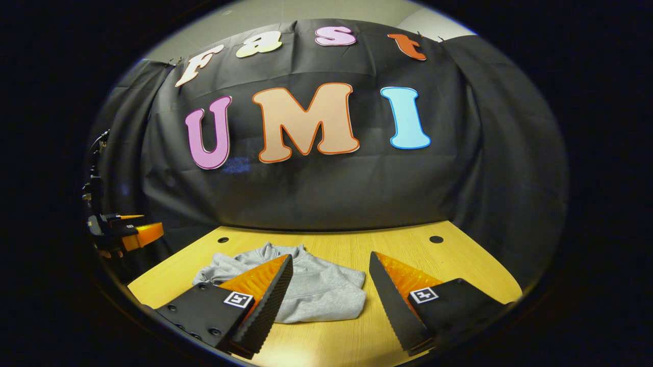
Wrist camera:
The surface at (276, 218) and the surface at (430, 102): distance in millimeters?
853 millimetres

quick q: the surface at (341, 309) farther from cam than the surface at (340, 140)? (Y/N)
N

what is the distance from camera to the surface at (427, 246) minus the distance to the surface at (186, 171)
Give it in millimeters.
-112 millimetres

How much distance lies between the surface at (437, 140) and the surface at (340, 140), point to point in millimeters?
392 millimetres

